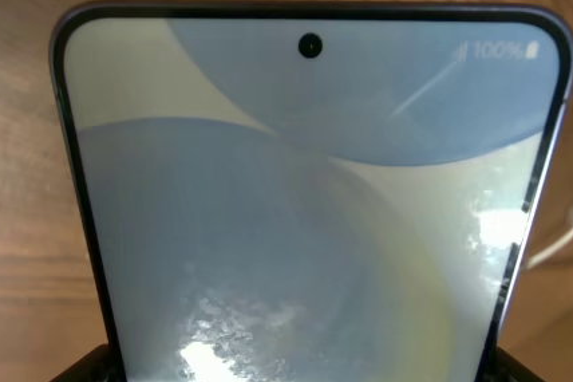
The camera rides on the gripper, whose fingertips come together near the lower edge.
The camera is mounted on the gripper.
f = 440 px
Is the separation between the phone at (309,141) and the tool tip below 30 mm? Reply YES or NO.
NO
